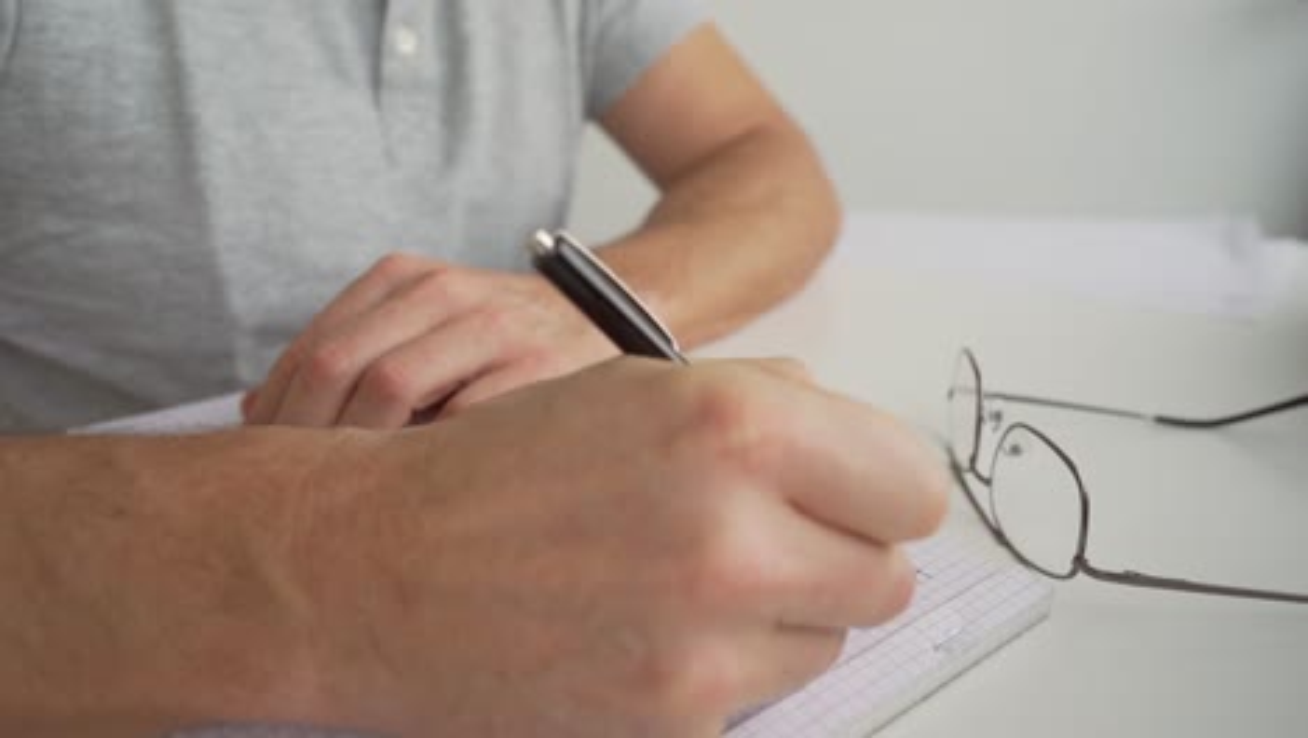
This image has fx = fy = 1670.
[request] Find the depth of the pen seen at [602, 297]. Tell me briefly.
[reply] Seen from the camera, the pen seen at [602, 297] lies at a depth of 0.573 meters.
